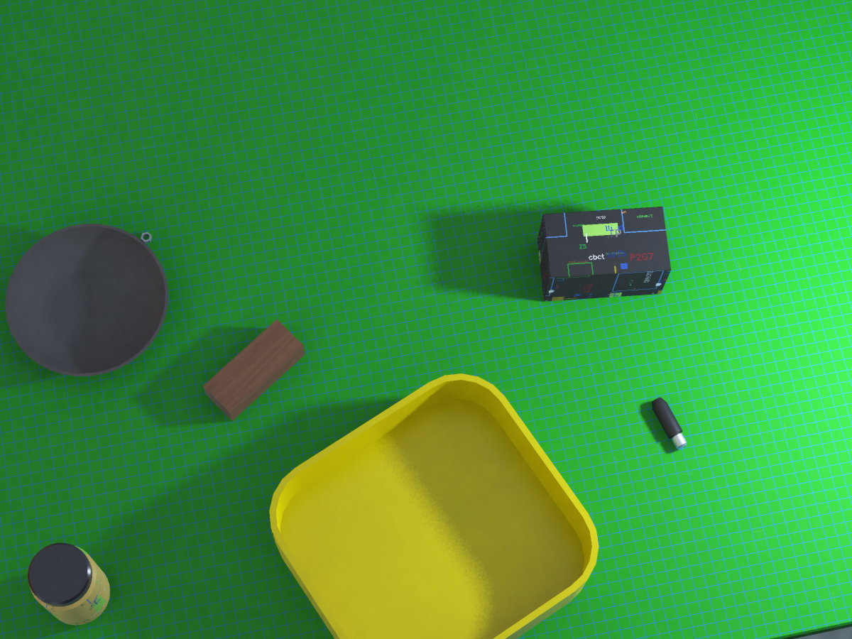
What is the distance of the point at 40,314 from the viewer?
170.5 cm

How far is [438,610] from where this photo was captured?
1.62 m

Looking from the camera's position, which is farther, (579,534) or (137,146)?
(137,146)

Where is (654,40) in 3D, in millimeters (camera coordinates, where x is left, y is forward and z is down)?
(-242, 1827, -297)

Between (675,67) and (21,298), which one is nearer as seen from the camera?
(21,298)

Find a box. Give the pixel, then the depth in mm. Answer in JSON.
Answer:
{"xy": [603, 253], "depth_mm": 1671}

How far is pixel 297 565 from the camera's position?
5.149ft

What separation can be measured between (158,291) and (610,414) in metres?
0.46

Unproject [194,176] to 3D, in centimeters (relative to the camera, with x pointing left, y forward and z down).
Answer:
(23.8, 176.5, -14.7)

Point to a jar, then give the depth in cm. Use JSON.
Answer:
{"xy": [68, 583], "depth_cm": 152.0}

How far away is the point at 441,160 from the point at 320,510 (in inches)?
15.26

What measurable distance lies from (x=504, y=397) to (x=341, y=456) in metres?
0.17

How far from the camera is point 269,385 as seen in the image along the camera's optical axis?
168.8cm

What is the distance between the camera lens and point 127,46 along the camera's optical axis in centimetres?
181.2

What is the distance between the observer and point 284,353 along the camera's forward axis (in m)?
1.68

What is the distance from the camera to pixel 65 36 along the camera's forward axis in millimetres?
1814

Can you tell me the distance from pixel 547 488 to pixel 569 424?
7.1cm

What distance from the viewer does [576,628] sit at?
1623 mm
